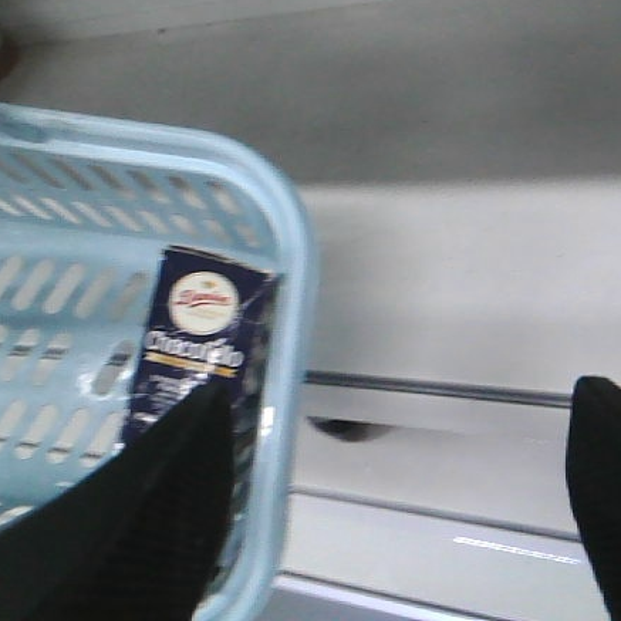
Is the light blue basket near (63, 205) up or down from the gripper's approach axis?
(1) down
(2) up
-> (1)
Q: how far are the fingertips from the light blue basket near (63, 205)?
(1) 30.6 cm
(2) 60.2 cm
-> (1)
